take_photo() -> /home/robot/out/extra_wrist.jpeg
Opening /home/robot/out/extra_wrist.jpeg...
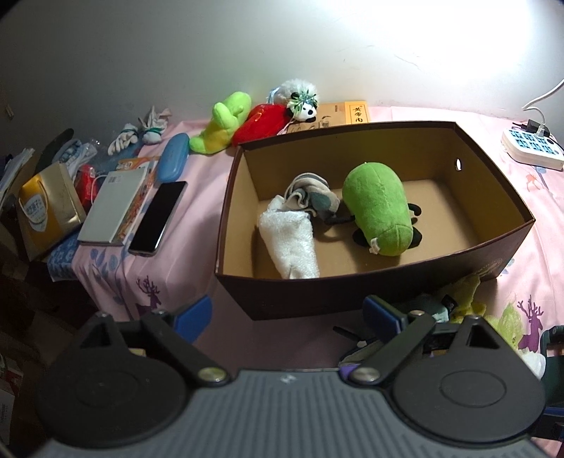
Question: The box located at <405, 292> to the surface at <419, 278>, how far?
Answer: approx 3.0 cm

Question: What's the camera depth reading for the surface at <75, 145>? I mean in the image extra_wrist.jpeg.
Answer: Roughly 58.3 cm.

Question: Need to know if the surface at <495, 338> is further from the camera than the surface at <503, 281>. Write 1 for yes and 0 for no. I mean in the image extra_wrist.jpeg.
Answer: 0

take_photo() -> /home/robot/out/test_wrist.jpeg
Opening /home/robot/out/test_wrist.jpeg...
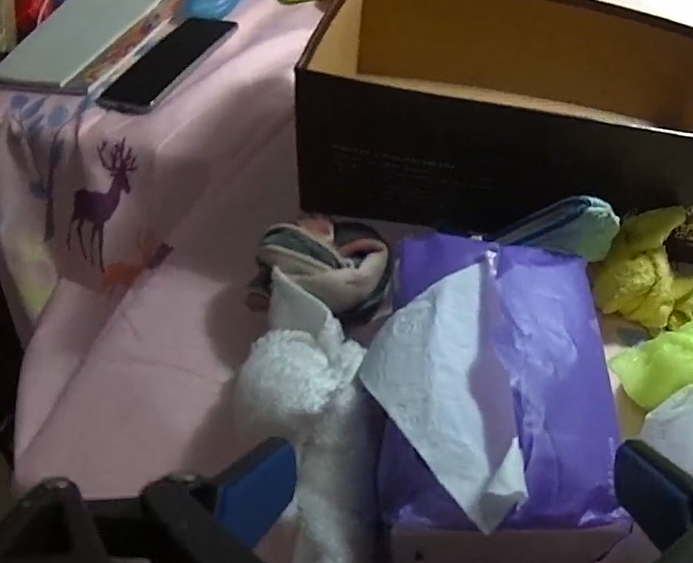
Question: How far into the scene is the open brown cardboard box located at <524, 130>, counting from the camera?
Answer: Somewhere near 30.9 cm.

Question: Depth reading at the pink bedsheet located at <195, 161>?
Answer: It's about 48.2 cm away.

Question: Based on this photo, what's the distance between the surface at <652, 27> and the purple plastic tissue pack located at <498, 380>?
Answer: Best guess: 39.9 cm.

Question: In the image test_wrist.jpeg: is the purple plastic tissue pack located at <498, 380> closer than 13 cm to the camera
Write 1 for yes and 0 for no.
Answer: 0

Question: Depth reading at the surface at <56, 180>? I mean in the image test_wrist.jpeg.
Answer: That's 53.5 cm.

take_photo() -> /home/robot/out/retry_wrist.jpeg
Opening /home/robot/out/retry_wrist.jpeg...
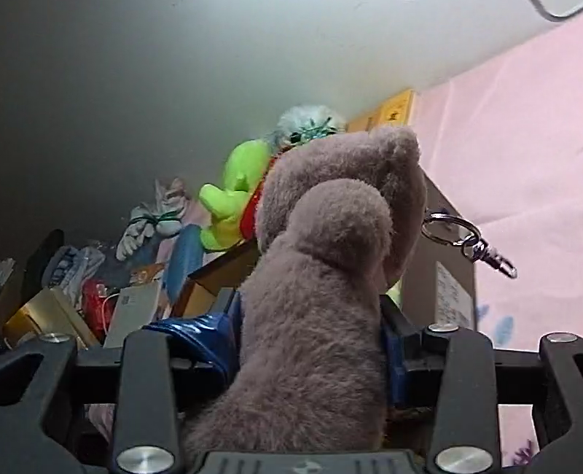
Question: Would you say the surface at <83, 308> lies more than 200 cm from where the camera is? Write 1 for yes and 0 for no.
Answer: 0

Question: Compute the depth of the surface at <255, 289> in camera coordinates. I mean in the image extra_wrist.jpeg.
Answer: About 22.1 cm from the camera.

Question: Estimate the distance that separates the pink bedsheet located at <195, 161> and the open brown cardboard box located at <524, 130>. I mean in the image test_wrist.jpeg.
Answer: roughly 28.7 cm

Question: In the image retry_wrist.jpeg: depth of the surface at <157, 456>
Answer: Roughly 6.2 cm.

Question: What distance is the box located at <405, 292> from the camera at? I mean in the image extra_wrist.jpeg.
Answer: It's about 23.5 cm away.

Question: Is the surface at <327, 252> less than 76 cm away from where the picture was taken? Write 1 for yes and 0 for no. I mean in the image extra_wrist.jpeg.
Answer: 1

